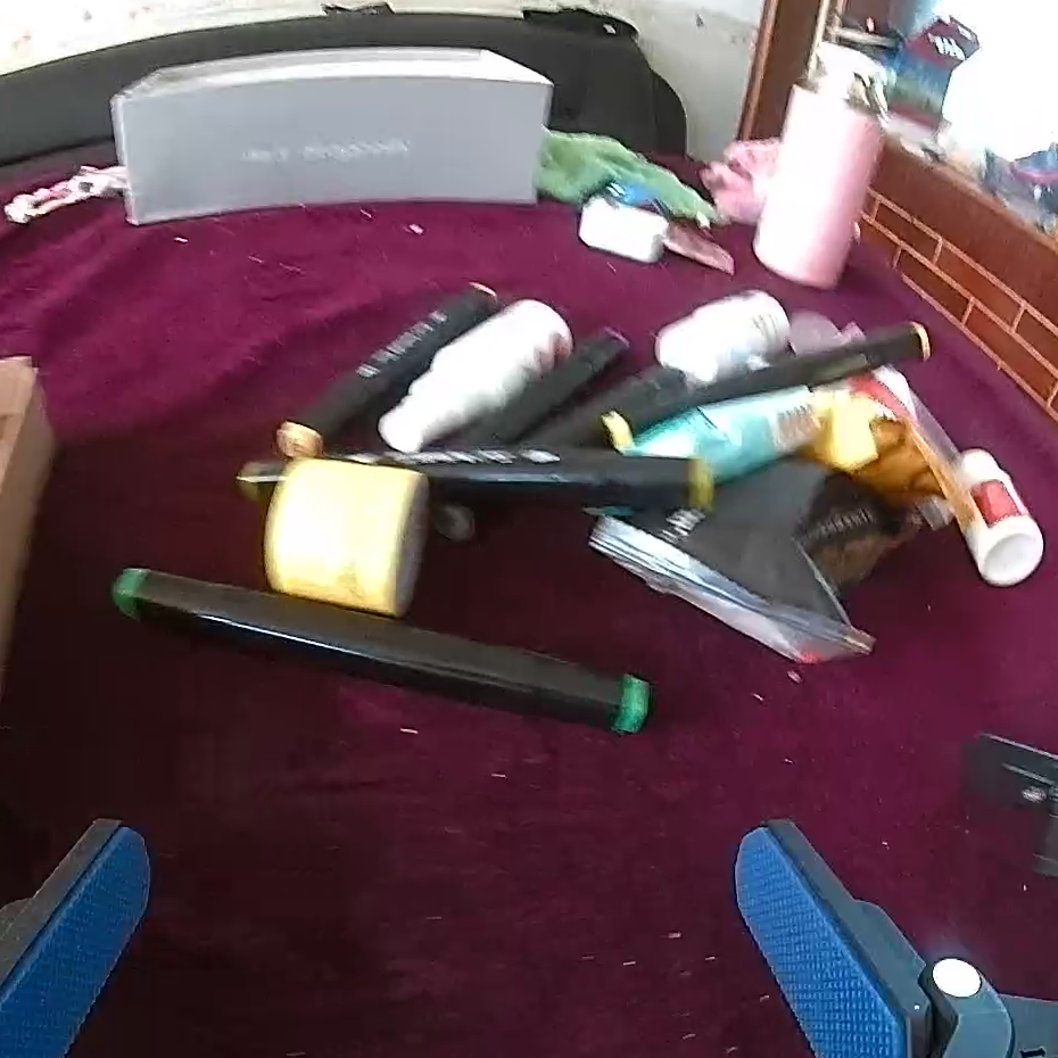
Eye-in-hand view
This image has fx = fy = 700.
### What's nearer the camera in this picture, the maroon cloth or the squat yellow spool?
the maroon cloth

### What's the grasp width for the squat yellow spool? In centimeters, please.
around 4.3 centimetres

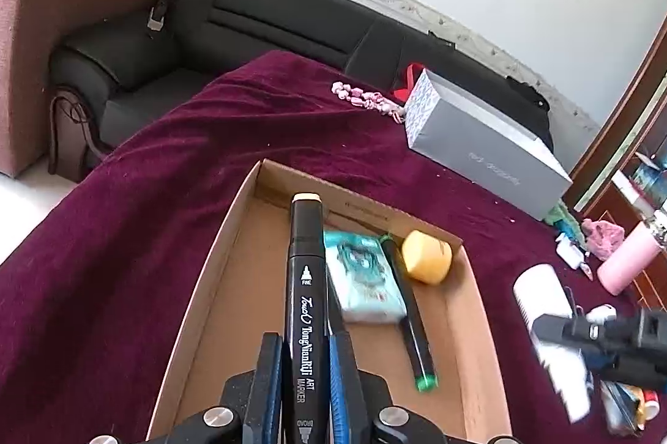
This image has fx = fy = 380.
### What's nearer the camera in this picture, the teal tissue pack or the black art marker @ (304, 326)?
the black art marker

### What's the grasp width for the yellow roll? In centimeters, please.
around 4.4 centimetres

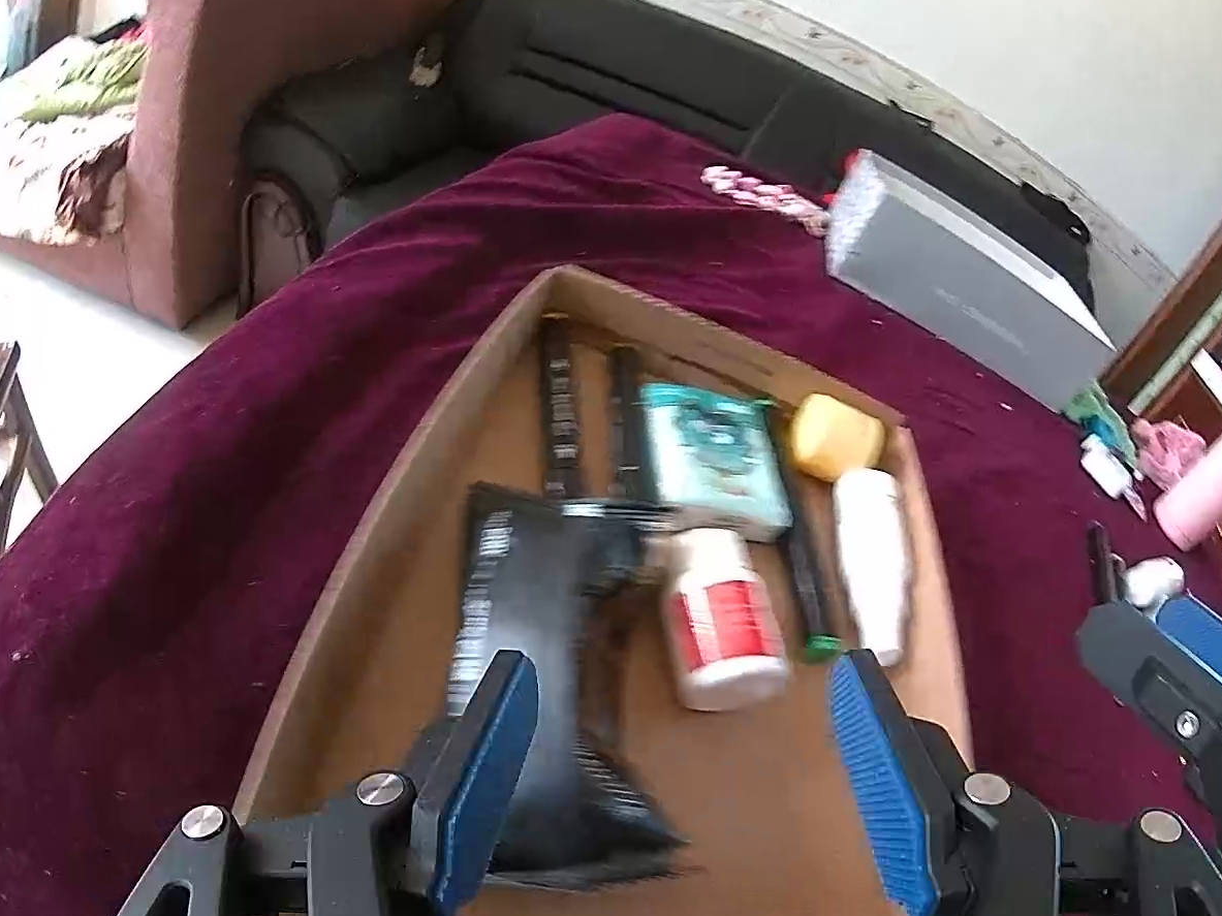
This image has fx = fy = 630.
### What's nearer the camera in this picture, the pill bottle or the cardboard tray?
the cardboard tray

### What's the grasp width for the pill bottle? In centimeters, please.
around 3.4 centimetres

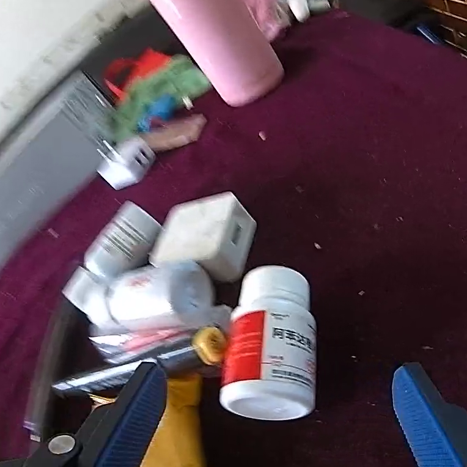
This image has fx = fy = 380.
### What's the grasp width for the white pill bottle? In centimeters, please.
around 3.4 centimetres

